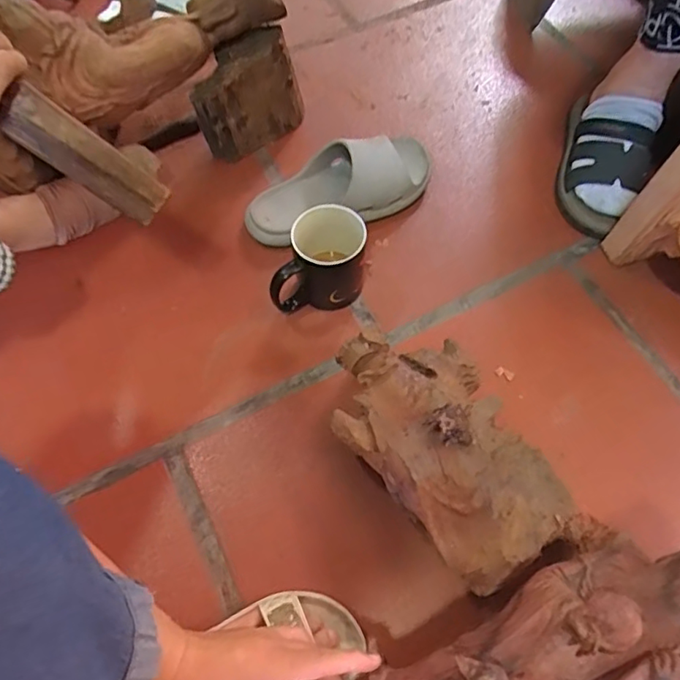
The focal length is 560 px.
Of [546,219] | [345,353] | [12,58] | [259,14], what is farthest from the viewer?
[546,219]

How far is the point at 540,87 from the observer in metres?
0.837

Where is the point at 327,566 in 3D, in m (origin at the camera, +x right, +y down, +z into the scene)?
(-0.012, 0.216, 0.535)

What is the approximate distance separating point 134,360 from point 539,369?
1.504 feet

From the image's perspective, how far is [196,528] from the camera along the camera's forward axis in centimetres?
55.5

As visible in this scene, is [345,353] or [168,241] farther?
[168,241]

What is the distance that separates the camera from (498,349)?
633 millimetres

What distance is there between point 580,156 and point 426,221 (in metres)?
0.203

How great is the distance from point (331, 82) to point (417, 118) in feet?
0.467

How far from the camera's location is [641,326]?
0.644 metres

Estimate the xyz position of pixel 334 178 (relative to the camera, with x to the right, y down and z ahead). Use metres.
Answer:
(-0.007, -0.205, 0.711)

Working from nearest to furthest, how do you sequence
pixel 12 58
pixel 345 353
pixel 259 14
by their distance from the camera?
pixel 12 58 < pixel 345 353 < pixel 259 14

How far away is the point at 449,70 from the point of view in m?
0.824

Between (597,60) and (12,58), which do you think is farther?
(597,60)

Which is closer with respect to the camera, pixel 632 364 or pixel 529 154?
pixel 632 364

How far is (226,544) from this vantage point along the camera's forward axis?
1.797 feet

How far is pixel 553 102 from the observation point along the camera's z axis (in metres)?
0.833

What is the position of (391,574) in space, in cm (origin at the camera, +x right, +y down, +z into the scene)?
(4.9, 22.1, 52.8)

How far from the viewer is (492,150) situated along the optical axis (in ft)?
2.512

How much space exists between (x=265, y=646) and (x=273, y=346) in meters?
0.323

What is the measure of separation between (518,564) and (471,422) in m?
0.121

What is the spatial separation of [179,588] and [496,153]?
2.145ft

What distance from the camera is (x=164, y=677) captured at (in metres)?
0.378
